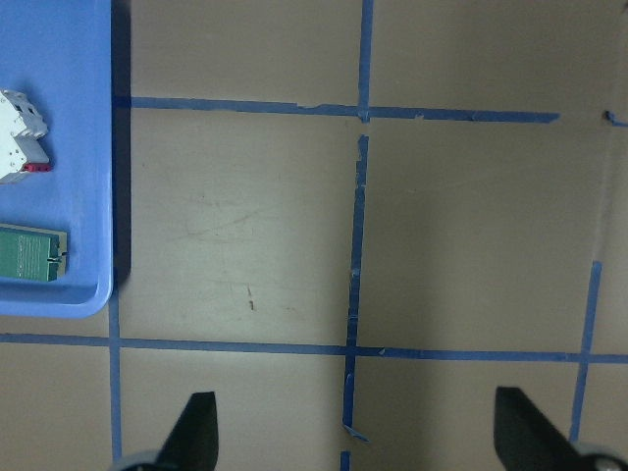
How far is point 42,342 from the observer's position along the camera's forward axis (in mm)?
461

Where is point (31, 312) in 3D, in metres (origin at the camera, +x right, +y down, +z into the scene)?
(-0.272, 0.074, 0.430)

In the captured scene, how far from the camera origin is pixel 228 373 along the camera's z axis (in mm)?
468

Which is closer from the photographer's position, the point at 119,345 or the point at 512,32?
the point at 512,32

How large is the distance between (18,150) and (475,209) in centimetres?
42.3

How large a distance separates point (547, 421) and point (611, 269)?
0.405 meters

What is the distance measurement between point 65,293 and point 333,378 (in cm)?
27.8

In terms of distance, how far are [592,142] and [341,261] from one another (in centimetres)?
26.6

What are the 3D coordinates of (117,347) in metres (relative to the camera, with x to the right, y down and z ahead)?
(-0.205, 0.116, 0.463)

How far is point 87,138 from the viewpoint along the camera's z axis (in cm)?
42.6

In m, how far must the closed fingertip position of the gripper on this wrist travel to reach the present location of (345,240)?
0.292

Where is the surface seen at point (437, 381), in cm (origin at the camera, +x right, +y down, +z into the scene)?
(12.3, 15.2, 47.1)

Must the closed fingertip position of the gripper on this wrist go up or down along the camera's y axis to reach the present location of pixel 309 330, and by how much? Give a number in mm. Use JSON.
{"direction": "down", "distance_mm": 39}

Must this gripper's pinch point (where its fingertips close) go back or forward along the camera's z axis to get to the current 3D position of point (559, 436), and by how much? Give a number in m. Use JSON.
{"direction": "back", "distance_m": 0.046}

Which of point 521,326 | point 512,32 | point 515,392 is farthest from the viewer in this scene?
point 521,326

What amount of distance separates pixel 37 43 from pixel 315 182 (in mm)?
284

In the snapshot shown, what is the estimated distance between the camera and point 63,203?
435 mm

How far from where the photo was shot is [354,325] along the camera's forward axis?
1.511ft

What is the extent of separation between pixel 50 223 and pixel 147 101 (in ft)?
0.496

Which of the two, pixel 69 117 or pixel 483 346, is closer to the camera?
pixel 69 117

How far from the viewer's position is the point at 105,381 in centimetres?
46.8

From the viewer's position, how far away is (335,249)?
448 mm

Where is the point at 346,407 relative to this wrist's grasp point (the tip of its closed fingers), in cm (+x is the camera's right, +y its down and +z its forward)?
(1.8, 12.3, 31.4)

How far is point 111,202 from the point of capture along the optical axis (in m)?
0.419

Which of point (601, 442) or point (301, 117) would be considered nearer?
point (301, 117)

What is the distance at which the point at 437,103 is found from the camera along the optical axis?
16.79 inches

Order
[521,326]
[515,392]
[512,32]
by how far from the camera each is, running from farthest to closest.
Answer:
[521,326] → [512,32] → [515,392]
